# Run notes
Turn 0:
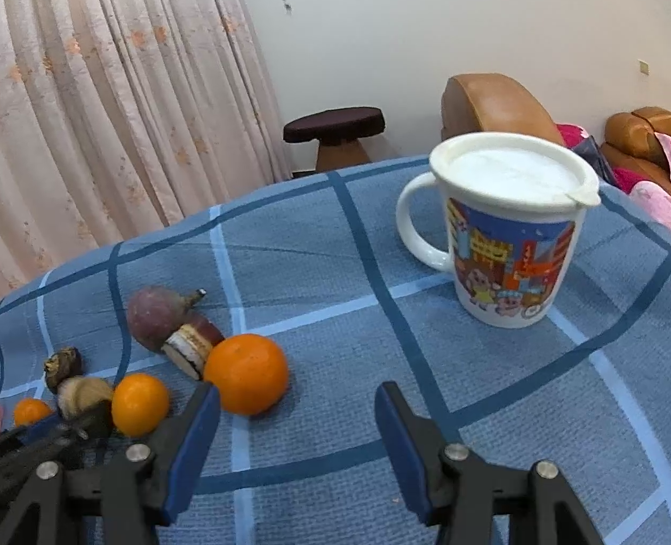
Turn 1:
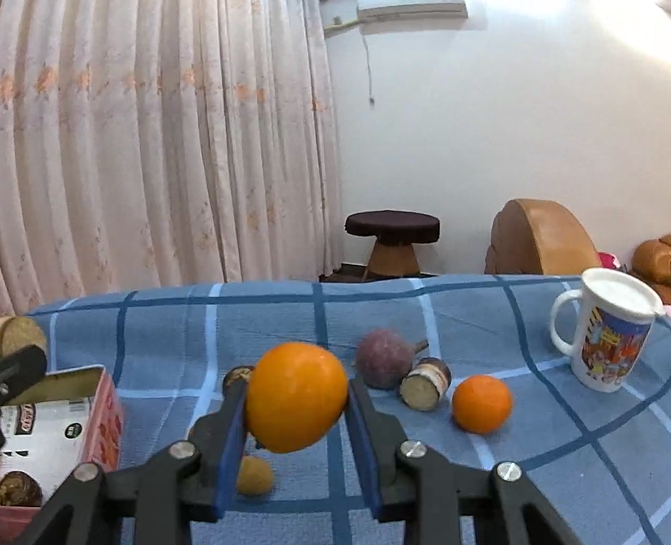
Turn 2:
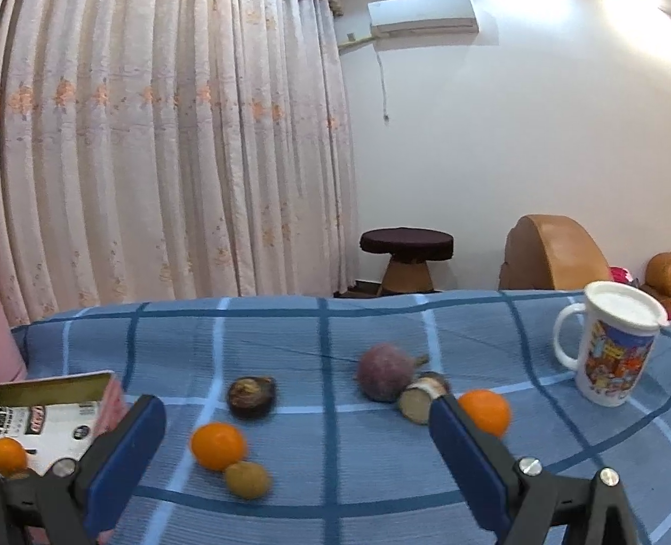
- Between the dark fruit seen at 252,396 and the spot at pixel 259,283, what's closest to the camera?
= dark fruit seen at 252,396
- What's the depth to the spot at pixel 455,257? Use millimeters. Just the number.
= 2407
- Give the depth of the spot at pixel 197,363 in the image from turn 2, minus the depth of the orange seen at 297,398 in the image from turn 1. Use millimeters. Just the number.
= 197
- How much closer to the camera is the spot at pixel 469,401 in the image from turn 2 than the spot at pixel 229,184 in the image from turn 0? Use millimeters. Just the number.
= 1615
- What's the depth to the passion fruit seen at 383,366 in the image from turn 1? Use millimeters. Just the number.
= 244
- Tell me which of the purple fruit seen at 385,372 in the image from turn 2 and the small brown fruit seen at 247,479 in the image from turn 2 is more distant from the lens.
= purple fruit
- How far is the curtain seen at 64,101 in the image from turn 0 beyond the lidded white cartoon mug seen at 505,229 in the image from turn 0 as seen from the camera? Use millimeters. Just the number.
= 660
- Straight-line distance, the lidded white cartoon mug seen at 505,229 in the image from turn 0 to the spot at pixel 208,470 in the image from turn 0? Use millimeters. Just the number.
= 190
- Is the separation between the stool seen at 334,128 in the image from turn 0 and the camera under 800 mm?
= No
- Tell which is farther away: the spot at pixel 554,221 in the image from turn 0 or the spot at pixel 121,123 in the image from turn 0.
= spot at pixel 121,123 in the image from turn 0
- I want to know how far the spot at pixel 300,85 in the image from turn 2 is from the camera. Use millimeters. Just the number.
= 1836
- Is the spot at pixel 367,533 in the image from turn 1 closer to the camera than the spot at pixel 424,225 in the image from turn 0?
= Yes
